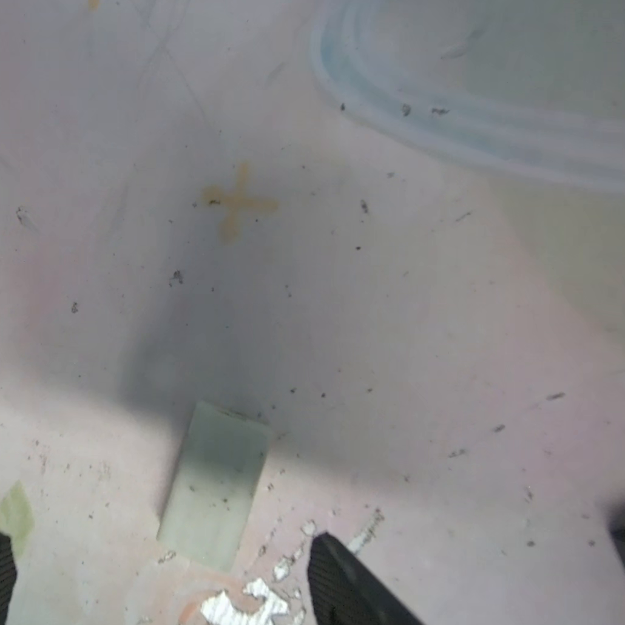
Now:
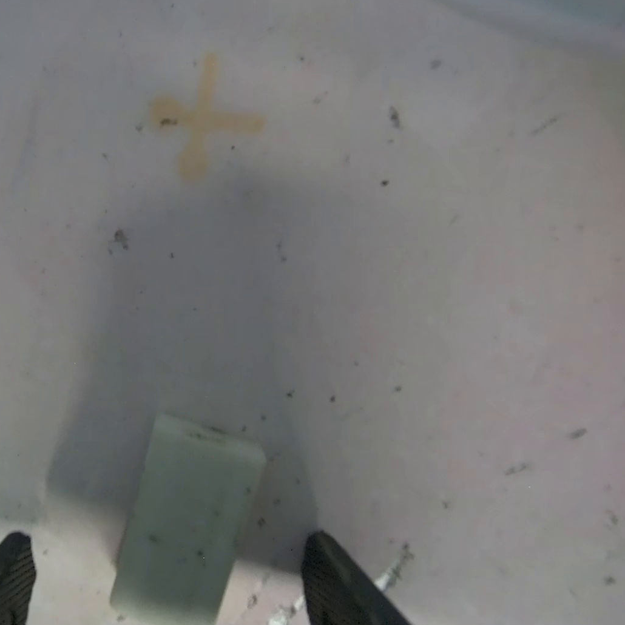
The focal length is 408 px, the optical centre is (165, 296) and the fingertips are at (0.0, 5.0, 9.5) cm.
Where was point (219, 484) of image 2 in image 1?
[241, 448]
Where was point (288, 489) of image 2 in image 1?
[291, 462]
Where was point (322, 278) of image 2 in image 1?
[316, 309]
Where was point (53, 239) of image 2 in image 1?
[131, 274]
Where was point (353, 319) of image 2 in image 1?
[337, 339]
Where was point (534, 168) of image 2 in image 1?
[458, 243]
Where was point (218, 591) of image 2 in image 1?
[238, 532]
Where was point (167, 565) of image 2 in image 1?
[201, 509]
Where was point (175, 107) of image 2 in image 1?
[220, 193]
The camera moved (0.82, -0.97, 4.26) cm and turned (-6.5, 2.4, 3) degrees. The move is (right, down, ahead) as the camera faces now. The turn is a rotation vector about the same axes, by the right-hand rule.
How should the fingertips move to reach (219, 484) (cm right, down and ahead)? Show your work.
Same point in image 1: (241, 448)
Lens distortion: small
With the camera's turn undone = (241, 448) rotated by (6.5, -2.4, -3) degrees = (227, 393)
Disparity in y = 393 - 484 = -91 px
Pixels from centre = 393 - 296 = 97 px
Depth = (focal length * move down - pixels from centre * move ahead) / disparity = (408 * (-0.97) - 97 * 4.26) / (-91) = (-395.76 - 413.22) / (-91) = -808.98 / (-91) = 8.9 cm
Right of the camera: about 1.2 cm
Down from the camera: about 3.8 cm
From the fingertips = (right, down, depth) - fingertips = (1.2, 3.8, 8.9) - (0.0, 5.0, 9.5) = (1.2, -1.2, -0.6) cm
Would the fingertips close on that exact spot? maybe
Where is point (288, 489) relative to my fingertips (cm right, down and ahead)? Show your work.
Same point in image 1: (291, 462)
Lens distortion: small
With the camera's turn undone = (291, 462) rotated by (6.5, -2.4, -3) degrees = (275, 403)
Disparity in y = 403 - 489 = -86 px
Pixels from centre = 403 - 296 = 107 px
Depth = (focal length * move down - pixels from centre * move ahead) / disparity = (408 * (-0.97) - 107 * 4.26) / (-86) = (-395.76 - 455.82) / (-86) = -851.58 / (-86) = 9.9 cm
Right of the camera: about 3.0 cm
Down from the camera: about 4.4 cm
From the fingertips = (right, down, depth) - fingertips = (3.0, 4.4, 9.9) - (0.0, 5.0, 9.5) = (3.0, -0.6, 0.4) cm
Would the fingertips close on that exact spot? maybe
